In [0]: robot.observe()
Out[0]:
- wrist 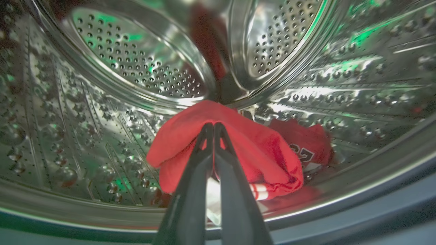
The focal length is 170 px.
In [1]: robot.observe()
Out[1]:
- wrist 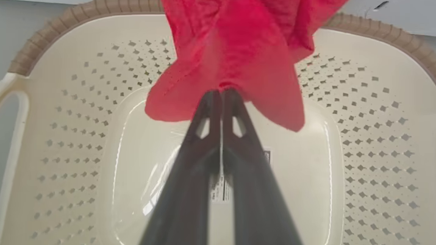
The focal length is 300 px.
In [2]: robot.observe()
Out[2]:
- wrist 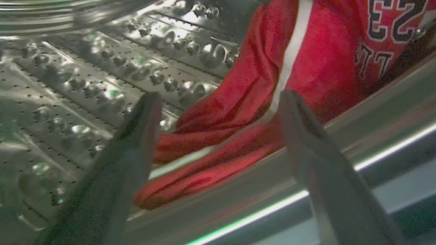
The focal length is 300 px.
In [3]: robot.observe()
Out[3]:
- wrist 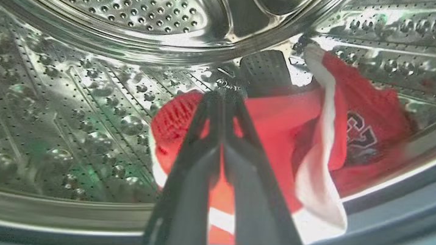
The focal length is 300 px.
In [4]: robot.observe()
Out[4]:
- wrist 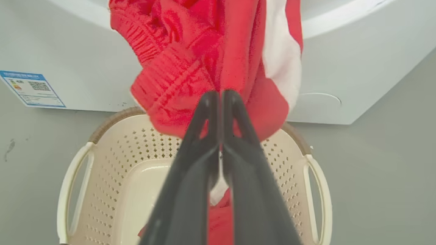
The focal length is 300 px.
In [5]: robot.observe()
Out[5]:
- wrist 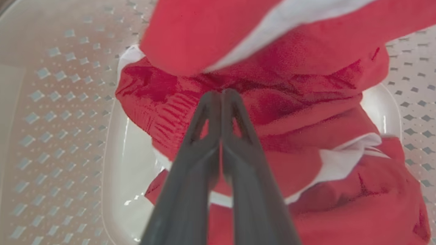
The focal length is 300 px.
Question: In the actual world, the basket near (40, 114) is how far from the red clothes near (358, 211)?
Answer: ~19.4 cm

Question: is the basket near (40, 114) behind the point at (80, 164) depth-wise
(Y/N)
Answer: N

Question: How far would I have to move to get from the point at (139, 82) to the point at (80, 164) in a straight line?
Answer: ~9.1 cm

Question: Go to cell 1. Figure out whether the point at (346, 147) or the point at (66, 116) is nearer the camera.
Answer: The point at (66, 116)

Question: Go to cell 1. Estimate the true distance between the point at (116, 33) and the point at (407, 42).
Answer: ~21.1 cm

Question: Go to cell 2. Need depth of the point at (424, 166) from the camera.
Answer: ~10.8 cm

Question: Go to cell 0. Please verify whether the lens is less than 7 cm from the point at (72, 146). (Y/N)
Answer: N

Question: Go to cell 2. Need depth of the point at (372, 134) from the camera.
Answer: ~12.1 cm

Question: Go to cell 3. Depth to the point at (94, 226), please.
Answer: ~20.0 cm

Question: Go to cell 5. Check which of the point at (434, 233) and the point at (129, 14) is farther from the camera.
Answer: The point at (434, 233)

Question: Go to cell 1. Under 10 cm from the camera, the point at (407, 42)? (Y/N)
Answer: N

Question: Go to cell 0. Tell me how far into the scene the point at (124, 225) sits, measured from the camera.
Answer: ~14.9 cm

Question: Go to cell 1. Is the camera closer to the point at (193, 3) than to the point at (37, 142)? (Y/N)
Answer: Y

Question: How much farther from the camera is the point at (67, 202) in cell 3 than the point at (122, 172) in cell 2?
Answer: 12.0 cm

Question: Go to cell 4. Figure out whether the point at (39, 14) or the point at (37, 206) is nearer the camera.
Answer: The point at (39, 14)

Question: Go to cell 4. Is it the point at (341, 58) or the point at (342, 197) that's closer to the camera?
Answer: The point at (341, 58)

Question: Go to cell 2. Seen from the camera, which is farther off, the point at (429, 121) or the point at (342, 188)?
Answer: The point at (429, 121)

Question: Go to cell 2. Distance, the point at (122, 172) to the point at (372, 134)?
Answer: ~9.6 cm

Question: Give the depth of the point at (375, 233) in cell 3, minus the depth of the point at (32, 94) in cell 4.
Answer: -33.1 cm

